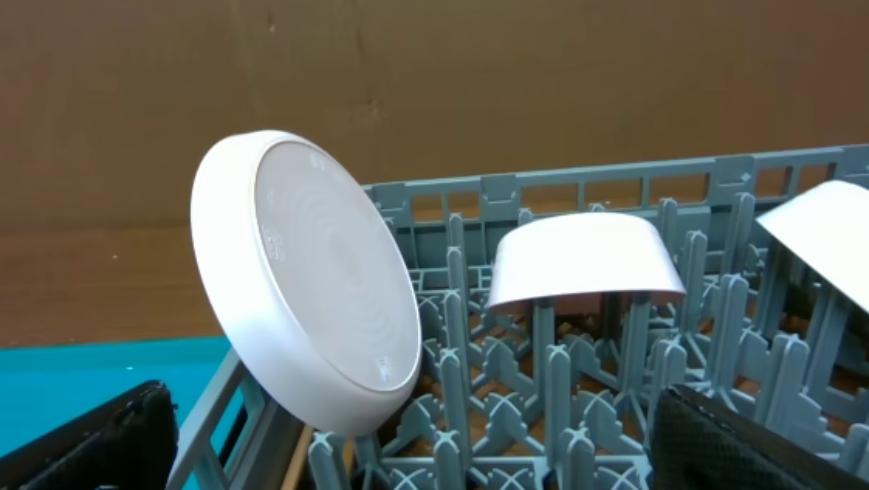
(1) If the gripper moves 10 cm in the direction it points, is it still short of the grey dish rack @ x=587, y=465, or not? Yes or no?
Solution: No
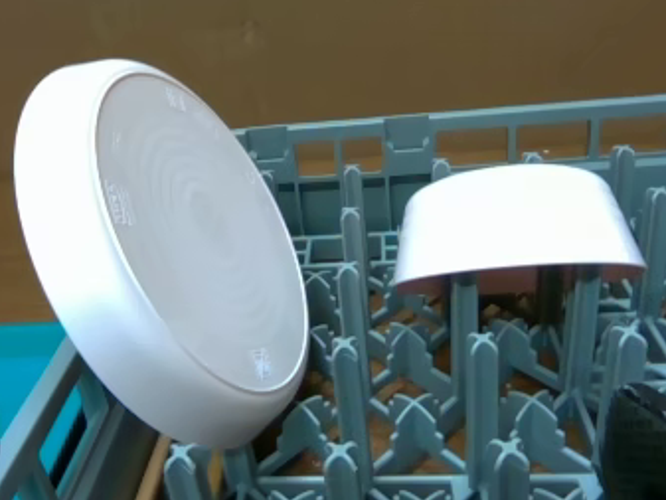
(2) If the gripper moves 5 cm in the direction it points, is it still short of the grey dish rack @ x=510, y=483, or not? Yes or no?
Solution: Yes
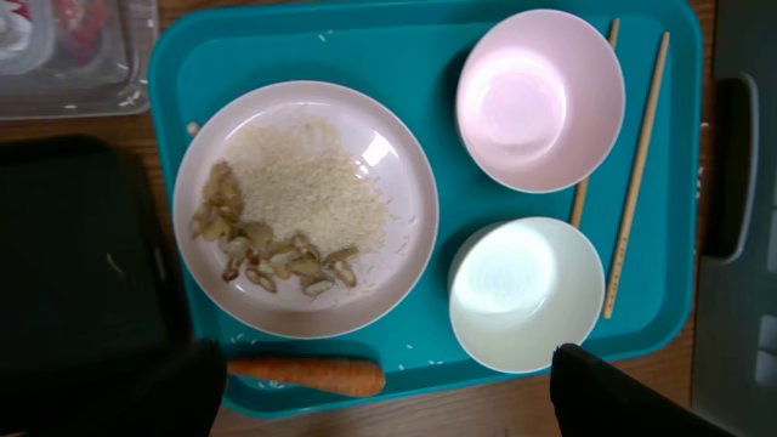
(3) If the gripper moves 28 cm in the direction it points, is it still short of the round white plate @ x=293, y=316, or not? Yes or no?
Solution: No
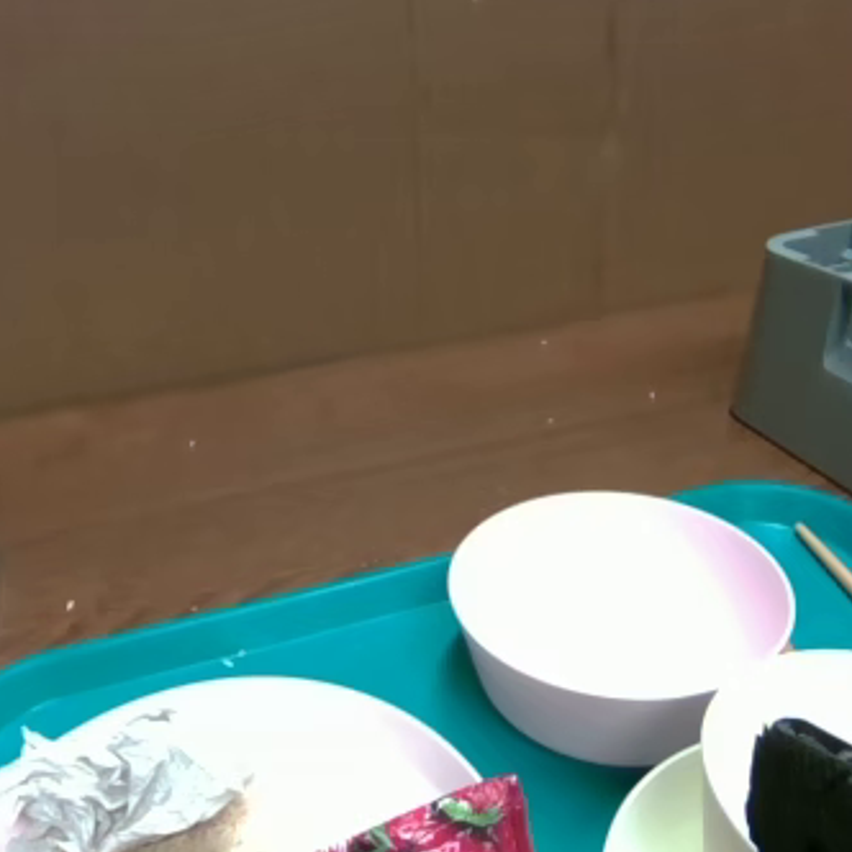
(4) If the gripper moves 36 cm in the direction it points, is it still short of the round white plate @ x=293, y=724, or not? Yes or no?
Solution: No
